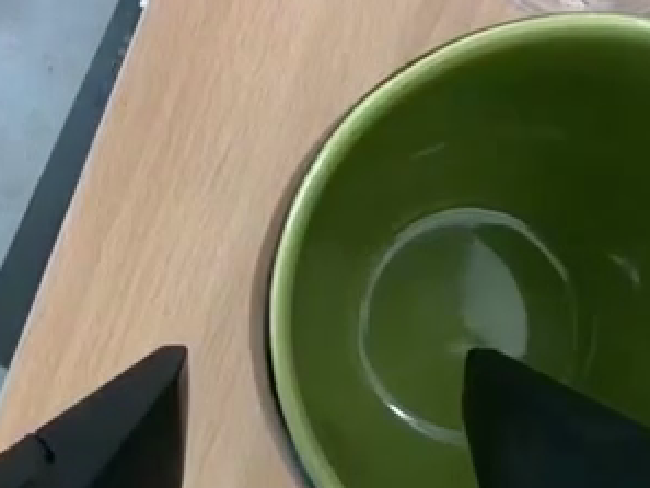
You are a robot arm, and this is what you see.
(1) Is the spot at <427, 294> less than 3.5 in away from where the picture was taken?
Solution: nope
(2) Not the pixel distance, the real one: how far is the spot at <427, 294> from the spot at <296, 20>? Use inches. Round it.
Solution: 4 in
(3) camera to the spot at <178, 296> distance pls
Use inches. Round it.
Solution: 8 in
